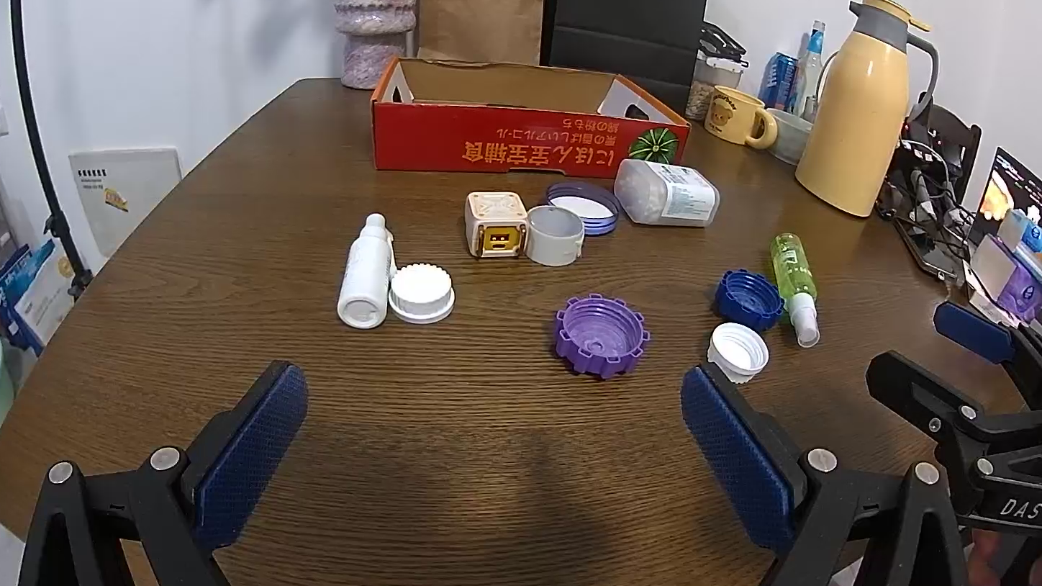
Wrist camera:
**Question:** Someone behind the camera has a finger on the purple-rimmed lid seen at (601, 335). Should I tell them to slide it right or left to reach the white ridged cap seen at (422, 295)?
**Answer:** Left.

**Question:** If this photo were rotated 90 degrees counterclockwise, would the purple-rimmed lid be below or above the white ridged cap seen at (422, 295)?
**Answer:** Above.

